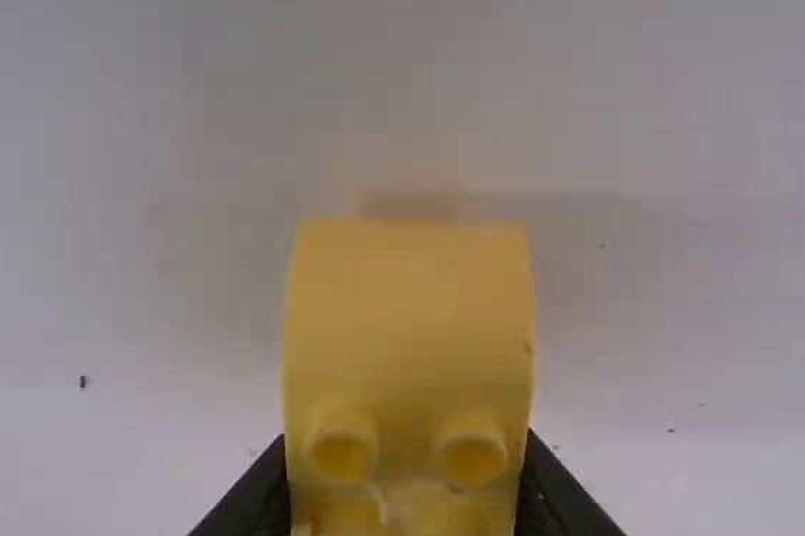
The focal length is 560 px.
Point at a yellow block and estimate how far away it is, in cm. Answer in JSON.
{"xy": [409, 339], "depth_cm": 7.2}
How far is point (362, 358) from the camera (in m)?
0.072
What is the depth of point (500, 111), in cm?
8.3
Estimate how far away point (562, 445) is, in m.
0.137
